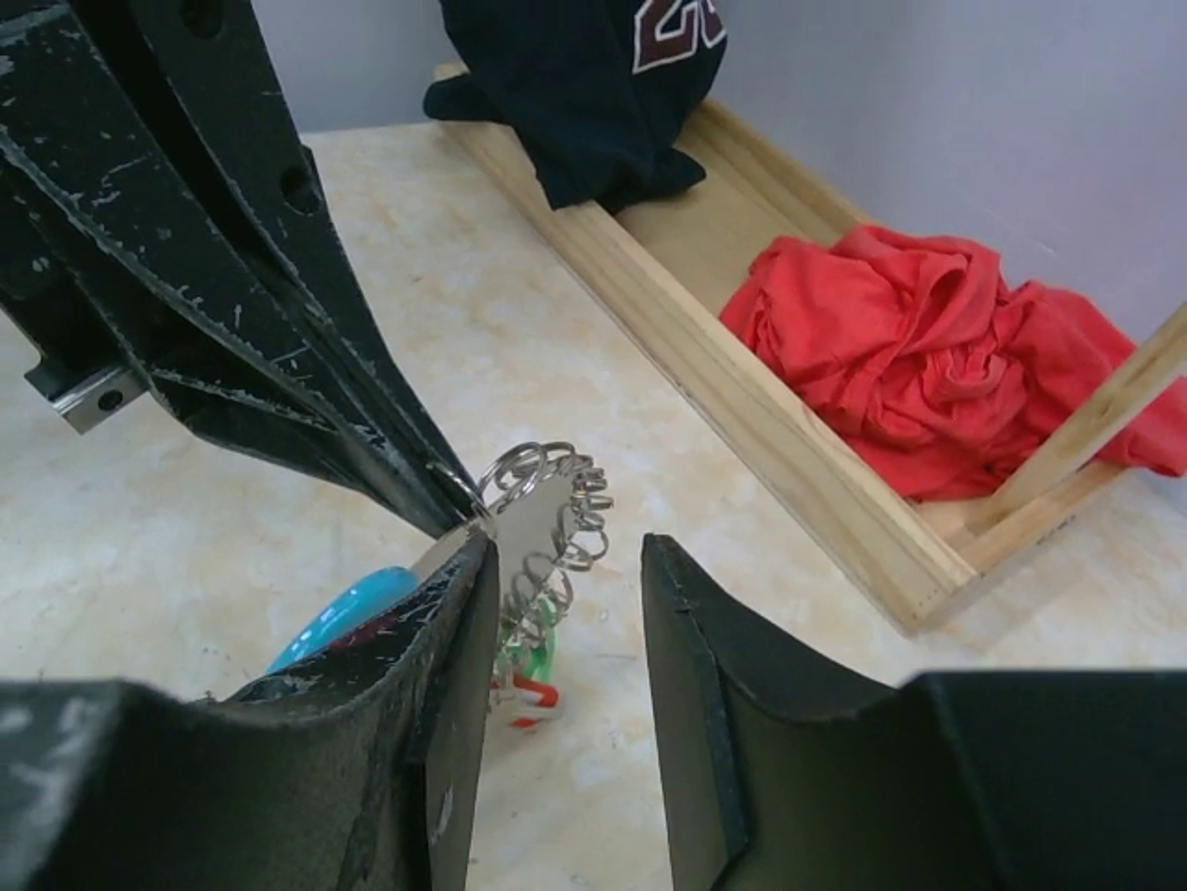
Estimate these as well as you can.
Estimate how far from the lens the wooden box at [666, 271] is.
Roughly 468 millimetres
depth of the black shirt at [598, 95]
Roughly 481 millimetres
